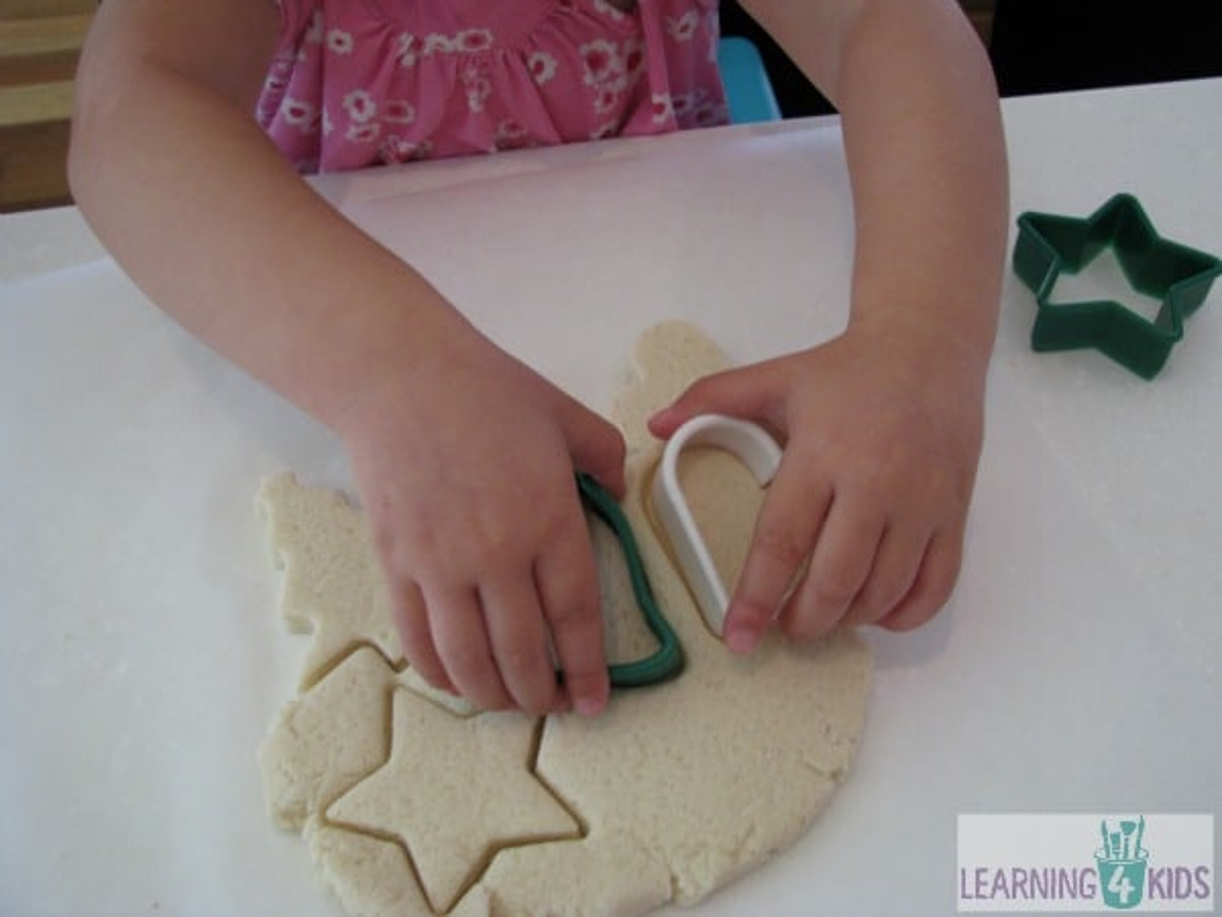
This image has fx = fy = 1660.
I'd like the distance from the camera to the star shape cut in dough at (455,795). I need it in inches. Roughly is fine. About 18 inches.
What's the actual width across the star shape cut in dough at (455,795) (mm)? roughly 63 millimetres
